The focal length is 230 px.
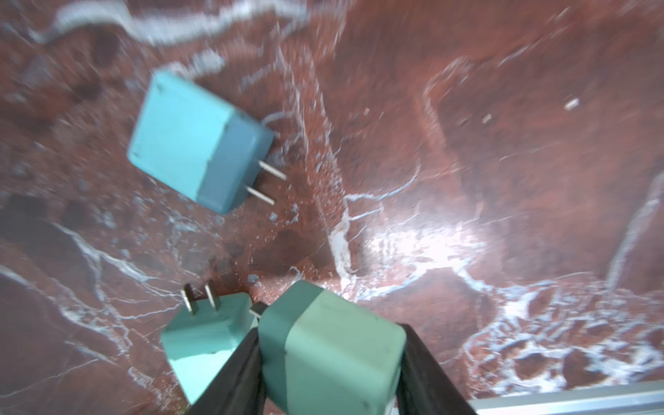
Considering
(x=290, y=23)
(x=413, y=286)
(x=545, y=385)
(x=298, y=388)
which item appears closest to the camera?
(x=298, y=388)

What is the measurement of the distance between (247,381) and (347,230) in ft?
0.26

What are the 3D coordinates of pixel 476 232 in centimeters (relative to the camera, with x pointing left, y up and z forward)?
(-8.4, -1.4, 13.5)

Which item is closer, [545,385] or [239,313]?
[239,313]

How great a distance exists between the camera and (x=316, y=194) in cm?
12.7

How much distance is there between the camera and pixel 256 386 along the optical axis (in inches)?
3.23

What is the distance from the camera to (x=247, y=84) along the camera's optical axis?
114 millimetres

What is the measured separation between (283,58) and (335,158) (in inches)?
2.00

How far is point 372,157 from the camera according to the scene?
0.12 m

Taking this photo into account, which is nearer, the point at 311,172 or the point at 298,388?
the point at 298,388

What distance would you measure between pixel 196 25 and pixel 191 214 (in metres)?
0.09

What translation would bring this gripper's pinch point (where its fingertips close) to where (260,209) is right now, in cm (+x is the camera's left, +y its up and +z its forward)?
(3.9, 4.9, 3.2)

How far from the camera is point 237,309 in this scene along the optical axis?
12.1 centimetres

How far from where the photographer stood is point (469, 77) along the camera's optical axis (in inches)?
4.56

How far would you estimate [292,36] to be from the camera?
110 millimetres

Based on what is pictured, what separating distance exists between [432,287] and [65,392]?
0.25m

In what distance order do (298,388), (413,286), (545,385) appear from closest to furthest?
(298,388) < (413,286) < (545,385)

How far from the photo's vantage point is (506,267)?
0.14m

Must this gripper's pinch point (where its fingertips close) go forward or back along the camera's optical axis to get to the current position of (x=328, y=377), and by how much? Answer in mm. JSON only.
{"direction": "back", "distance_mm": 29}

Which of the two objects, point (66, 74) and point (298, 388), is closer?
point (298, 388)

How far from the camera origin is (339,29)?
0.11m

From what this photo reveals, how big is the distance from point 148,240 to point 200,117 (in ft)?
0.27

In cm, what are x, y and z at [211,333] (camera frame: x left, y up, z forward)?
(5.9, -5.9, 11.4)

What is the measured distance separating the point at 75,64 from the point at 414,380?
188mm

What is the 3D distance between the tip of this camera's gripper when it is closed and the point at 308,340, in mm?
29

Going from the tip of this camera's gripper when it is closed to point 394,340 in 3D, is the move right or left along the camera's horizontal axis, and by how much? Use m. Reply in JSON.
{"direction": "right", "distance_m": 0.020}

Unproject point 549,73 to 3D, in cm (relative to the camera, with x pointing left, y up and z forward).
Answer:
(-11.0, 6.2, 11.7)
